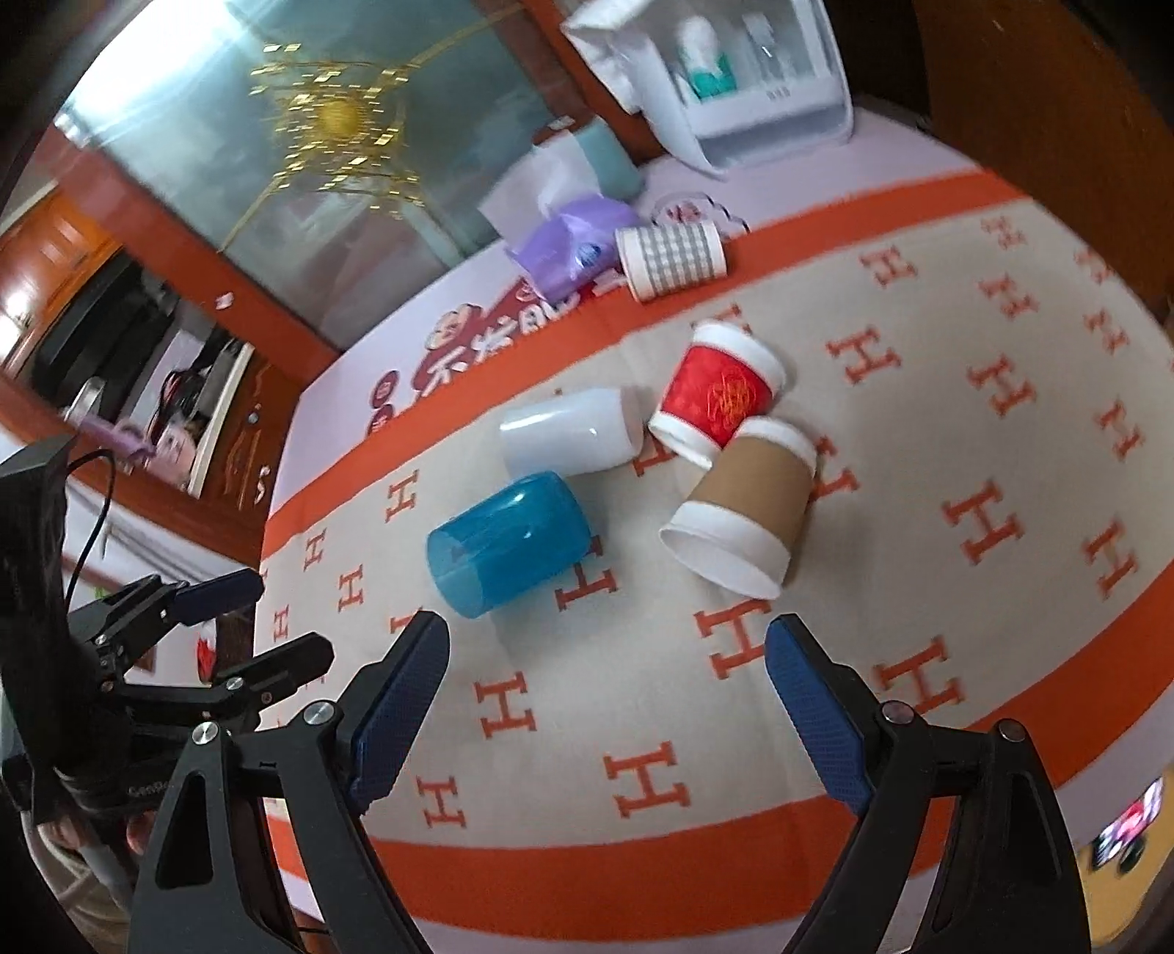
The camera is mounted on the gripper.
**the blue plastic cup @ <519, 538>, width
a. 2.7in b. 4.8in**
a. 2.7in

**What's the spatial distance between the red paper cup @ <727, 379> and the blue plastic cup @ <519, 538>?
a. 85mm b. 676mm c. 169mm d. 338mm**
c. 169mm

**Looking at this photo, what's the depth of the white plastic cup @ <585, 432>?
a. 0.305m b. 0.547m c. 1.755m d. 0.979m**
a. 0.305m

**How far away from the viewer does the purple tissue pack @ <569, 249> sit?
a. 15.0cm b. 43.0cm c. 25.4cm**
b. 43.0cm

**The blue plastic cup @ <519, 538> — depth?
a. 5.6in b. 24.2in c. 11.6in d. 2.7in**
c. 11.6in

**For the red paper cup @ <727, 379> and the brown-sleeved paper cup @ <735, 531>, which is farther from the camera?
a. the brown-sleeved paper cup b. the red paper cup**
b. the red paper cup

